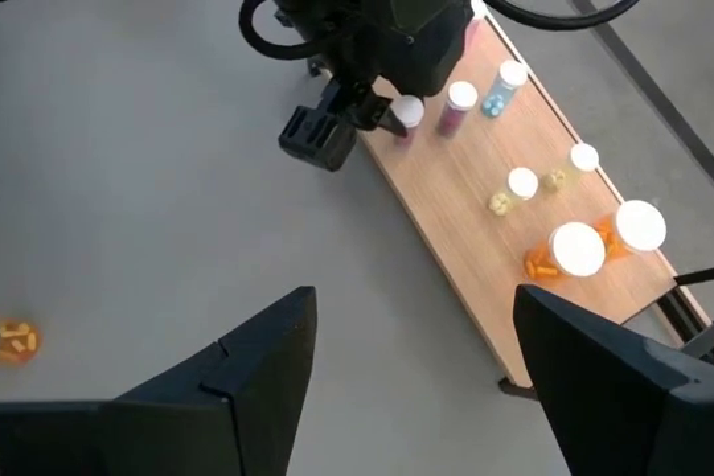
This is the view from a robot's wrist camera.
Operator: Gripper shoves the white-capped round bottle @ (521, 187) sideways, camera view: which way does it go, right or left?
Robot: right
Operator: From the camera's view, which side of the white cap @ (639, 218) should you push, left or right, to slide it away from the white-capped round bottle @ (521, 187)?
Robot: left
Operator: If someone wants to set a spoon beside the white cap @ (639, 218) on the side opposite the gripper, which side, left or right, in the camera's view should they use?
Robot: right
